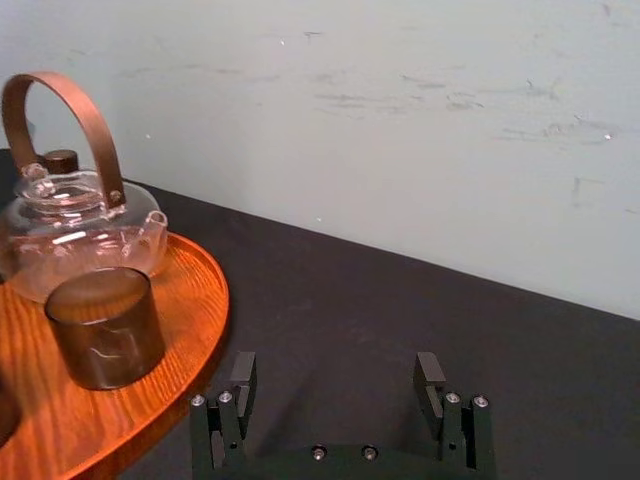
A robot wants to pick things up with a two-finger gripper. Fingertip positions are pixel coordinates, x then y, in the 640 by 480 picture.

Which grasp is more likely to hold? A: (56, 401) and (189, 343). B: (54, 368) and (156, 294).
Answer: B

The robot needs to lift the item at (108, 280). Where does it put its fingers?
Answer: [[37, 349], [172, 306]]

